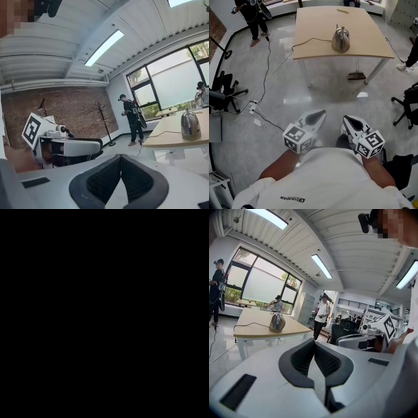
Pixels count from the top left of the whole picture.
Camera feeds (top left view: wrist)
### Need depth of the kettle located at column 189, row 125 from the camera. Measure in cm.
Looks like 35.6 cm.

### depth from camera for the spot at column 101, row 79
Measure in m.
About 3.919 m from the camera.

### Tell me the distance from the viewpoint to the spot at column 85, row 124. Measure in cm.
Close to 282.8 cm.

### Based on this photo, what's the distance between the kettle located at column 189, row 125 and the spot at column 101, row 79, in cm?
Approximately 387.4 cm.

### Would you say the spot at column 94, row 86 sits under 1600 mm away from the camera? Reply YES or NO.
NO.

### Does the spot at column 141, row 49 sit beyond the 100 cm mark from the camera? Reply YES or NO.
YES.

